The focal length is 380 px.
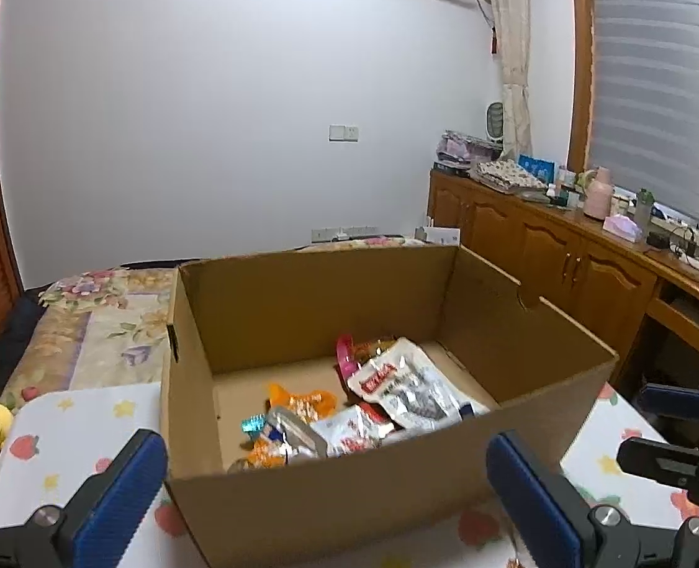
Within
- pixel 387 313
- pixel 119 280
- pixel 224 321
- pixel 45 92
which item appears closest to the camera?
pixel 224 321

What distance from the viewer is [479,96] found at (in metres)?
2.189

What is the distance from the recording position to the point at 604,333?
4.094 feet

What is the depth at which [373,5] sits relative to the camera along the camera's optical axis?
1737mm

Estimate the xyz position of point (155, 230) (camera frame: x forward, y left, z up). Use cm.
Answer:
(186.1, 103.8, 31.0)

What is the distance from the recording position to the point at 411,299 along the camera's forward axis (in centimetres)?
42.6

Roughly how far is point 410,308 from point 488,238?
5.322ft

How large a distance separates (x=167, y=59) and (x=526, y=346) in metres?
1.982

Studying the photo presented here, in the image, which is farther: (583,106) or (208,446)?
(583,106)

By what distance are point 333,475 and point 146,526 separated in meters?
0.170

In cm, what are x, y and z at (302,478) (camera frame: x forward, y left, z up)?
(14.9, 2.0, -8.4)

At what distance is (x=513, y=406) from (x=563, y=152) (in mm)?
2064

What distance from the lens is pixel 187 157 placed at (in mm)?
1772

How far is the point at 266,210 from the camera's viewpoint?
206.5 centimetres

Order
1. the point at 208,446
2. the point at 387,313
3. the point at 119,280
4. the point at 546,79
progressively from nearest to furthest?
the point at 208,446, the point at 387,313, the point at 119,280, the point at 546,79

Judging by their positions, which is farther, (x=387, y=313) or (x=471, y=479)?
(x=387, y=313)

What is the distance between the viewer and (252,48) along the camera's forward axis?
1648 millimetres

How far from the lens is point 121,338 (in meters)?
0.843

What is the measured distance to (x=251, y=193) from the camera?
1990mm

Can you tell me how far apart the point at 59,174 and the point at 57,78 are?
52.7 centimetres

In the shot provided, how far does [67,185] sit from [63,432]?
1885mm

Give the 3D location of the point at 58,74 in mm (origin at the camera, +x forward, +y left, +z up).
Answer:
(1284, 1429, 1120)

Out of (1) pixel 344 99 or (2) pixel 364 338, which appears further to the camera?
(1) pixel 344 99
